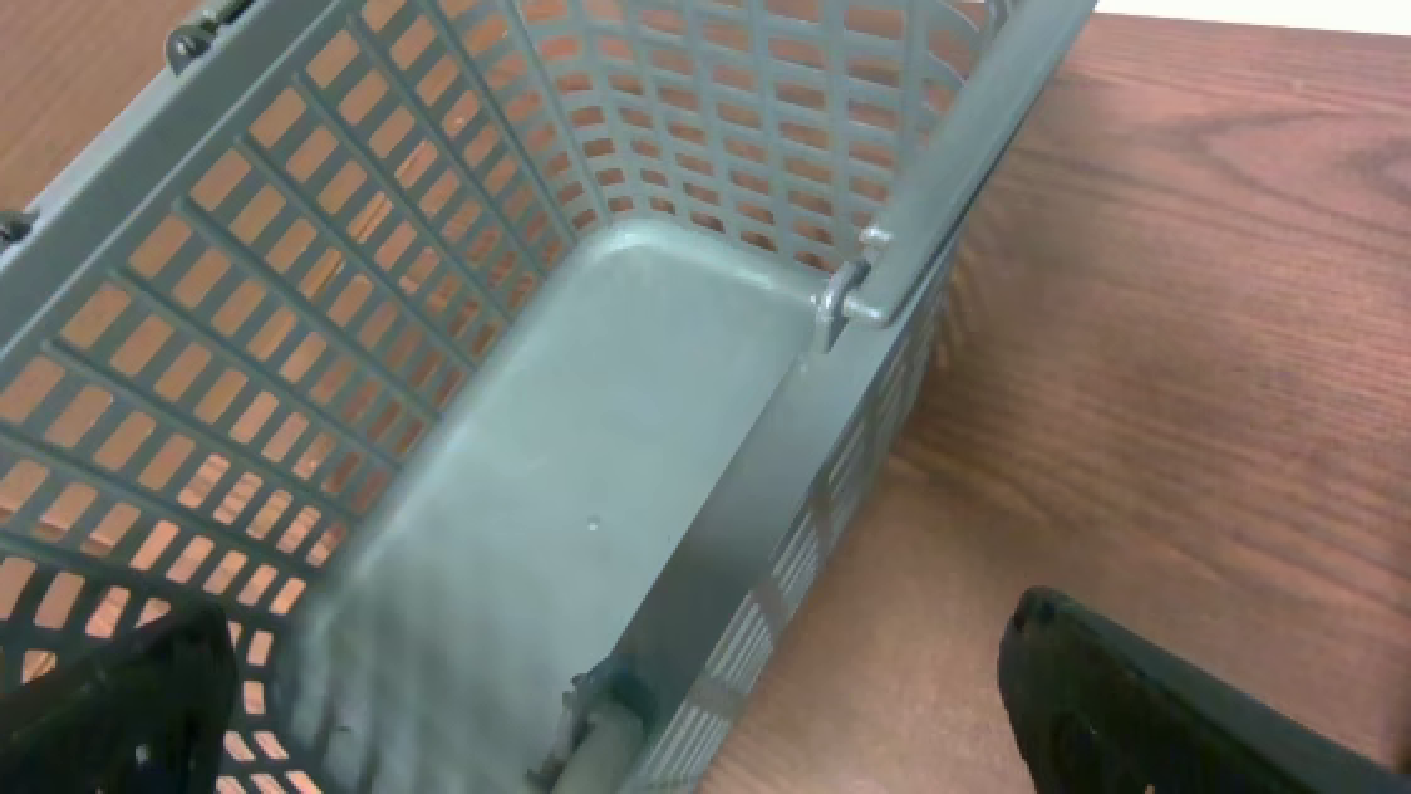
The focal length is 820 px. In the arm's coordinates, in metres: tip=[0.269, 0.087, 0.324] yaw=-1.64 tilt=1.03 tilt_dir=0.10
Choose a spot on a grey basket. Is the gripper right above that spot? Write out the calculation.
Grey basket: at (247, 390)
Spot straight below the gripper: (704, 707)
Offset right in the picture: about -0.231 m
Offset up in the picture: about 0.160 m
Picture right, in the arm's axes = (cos(yaw), sin(yaw)) = (cos(-1.64), sin(-1.64)) = (-0.069, -0.998)
Picture up, in the arm's axes = (-sin(yaw), cos(yaw)) = (0.998, -0.069)
Move = offset right * picture right + offset up * picture up = -0.231 * (-0.069, -0.998) + 0.160 * (0.998, -0.069) = (0.176, 0.219) m
New position = tip + move = (0.269, 0.087) + (0.176, 0.219) = (0.445, 0.306) m
Length of the move = sqrt(0.176^2 + 0.219^2) = 0.281 m
Lined up (within 0.02 m)? 0.281 >= 0.02, so no
